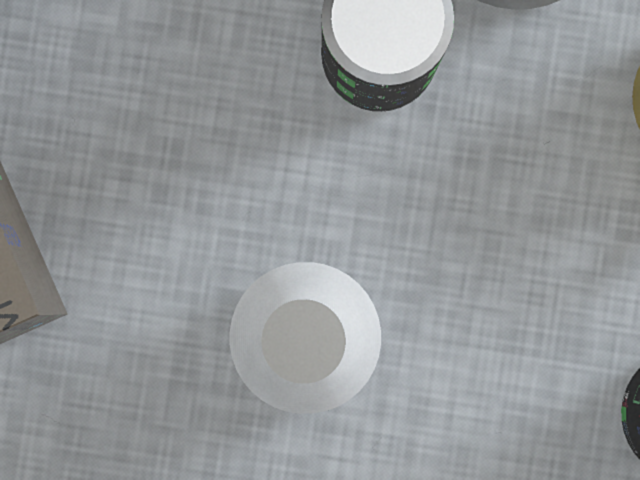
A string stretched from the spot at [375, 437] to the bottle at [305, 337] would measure 23.8 cm.
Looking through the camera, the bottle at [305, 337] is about 81.0 cm away.
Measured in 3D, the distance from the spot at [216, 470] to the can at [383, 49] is 23.3 cm.
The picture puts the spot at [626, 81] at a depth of 104.5 cm.
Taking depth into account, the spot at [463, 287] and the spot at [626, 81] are 12.0 cm apart.
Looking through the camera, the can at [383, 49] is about 91.1 cm away.
